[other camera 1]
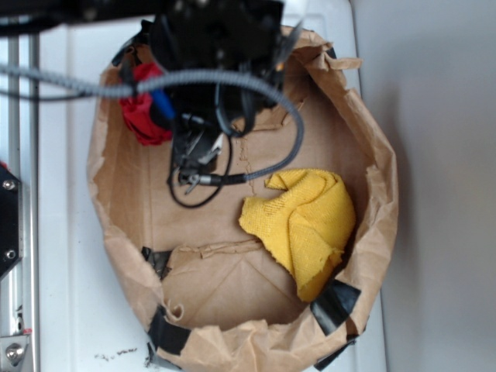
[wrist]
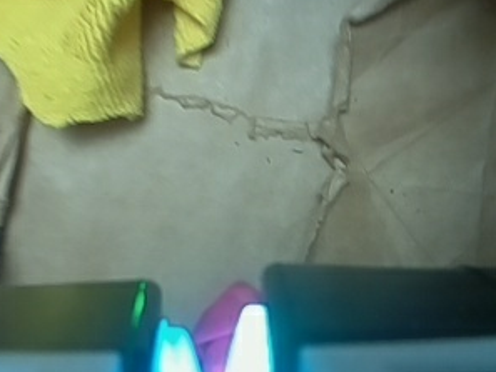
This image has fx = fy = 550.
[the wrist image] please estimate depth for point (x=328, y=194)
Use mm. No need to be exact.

187

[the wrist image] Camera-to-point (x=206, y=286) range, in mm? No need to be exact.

189

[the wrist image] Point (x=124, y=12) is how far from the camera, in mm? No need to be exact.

154

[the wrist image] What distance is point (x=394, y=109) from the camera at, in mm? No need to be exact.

181

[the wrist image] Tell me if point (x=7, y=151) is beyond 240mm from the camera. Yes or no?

no

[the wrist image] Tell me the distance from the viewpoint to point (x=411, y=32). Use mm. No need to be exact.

176

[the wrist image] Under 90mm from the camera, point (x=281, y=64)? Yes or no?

no

